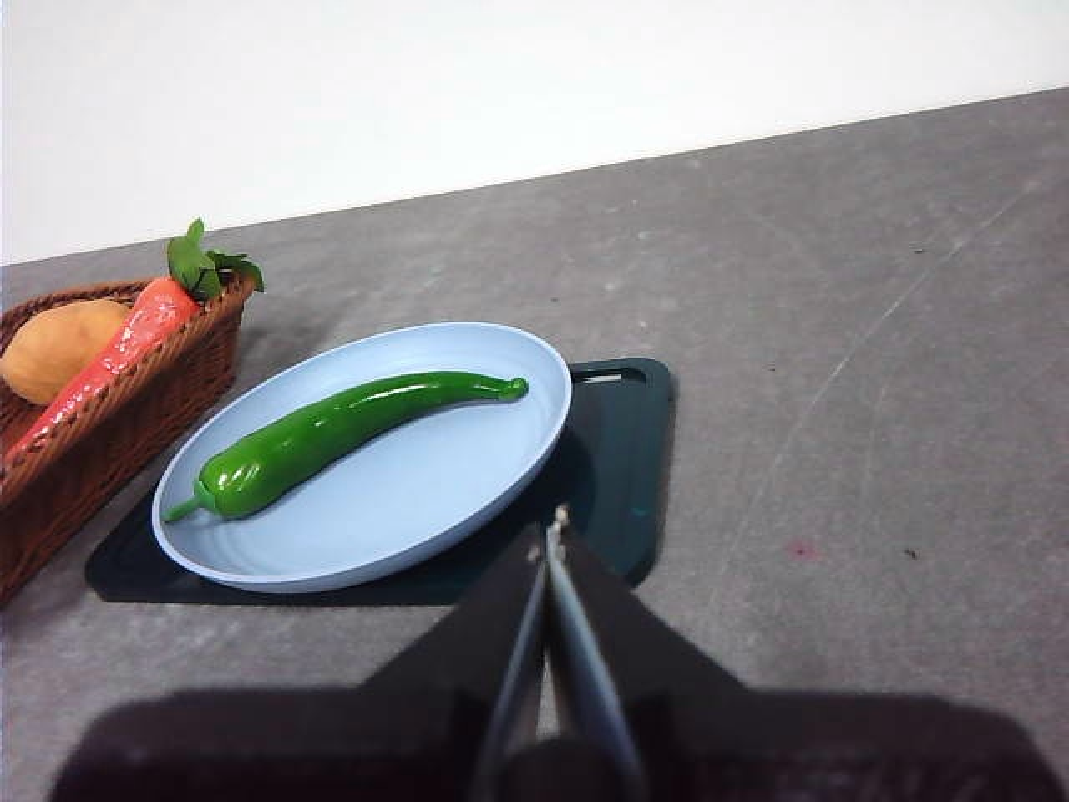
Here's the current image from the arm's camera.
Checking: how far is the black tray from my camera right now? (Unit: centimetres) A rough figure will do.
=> 34
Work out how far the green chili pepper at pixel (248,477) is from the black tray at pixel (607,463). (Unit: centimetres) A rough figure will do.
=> 17
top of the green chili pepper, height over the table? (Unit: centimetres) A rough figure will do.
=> 3
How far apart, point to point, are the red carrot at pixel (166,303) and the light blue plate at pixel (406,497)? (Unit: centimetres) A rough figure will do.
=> 22
